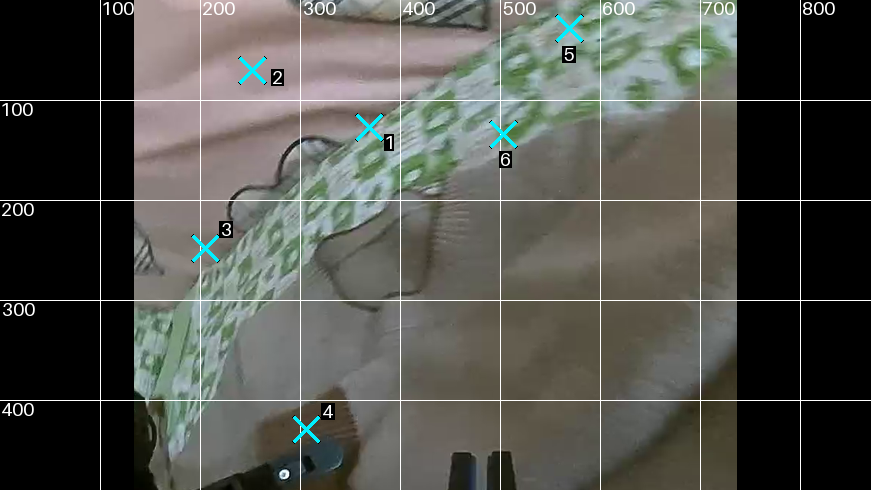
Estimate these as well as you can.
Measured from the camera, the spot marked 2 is 0.449 m away.
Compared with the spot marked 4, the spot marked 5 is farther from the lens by 0.081 m.
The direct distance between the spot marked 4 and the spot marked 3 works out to 0.468 m.
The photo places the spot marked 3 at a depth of 0.639 m.
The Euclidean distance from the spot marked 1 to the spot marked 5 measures 0.232 m.
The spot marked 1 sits 0.491 m from the camera.
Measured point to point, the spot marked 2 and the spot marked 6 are 0.295 m apart.
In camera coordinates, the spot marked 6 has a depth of 0.314 m.
